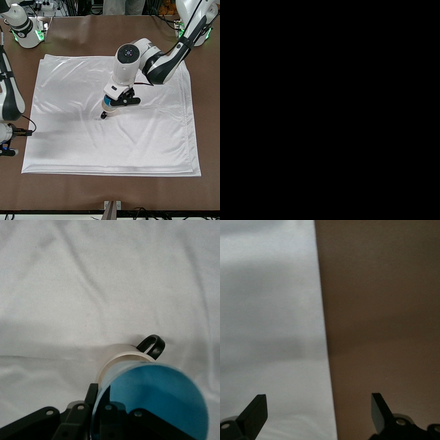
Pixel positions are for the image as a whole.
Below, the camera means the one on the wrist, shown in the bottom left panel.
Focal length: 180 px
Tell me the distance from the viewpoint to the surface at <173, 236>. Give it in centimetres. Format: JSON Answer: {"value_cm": 30}
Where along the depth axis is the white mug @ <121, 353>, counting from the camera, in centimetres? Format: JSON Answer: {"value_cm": 24}
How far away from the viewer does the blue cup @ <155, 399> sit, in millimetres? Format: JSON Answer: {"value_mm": 181}
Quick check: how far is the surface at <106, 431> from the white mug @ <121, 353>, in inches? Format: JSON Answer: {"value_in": 6}
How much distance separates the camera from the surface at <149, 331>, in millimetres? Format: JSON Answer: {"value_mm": 316}
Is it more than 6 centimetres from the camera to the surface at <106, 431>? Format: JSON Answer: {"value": true}
